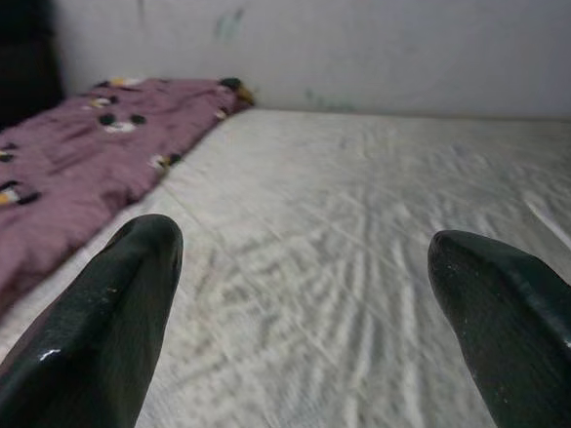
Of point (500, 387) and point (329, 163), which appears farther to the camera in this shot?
point (329, 163)

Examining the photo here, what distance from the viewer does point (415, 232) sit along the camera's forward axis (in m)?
0.685

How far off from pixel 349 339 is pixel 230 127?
85.8 centimetres

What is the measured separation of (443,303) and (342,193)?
71.9cm

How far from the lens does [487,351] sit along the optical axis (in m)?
0.078

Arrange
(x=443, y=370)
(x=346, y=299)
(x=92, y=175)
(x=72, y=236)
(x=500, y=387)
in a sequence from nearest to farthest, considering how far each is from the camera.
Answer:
1. (x=500, y=387)
2. (x=443, y=370)
3. (x=346, y=299)
4. (x=72, y=236)
5. (x=92, y=175)

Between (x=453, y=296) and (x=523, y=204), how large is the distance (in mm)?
795

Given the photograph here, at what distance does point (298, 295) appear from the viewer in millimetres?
547

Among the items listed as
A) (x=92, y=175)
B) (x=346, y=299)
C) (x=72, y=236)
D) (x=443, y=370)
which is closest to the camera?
(x=443, y=370)

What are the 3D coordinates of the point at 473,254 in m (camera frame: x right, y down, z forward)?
(0.039, 0.008, 0.083)

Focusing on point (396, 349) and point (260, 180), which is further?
point (260, 180)

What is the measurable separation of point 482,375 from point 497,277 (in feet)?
0.072

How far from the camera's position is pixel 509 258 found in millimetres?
76

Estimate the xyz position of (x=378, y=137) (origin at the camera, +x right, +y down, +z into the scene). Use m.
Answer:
(0.251, -0.208, 1.090)

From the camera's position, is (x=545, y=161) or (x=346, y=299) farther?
(x=545, y=161)

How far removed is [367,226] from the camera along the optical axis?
27.61 inches

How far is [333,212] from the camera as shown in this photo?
0.747m

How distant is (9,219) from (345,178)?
64.8cm

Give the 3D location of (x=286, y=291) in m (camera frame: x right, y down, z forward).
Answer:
(0.001, 0.107, 0.556)

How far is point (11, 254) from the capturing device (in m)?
0.586

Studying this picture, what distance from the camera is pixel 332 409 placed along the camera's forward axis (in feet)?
1.311

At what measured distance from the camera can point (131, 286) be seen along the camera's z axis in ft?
0.224
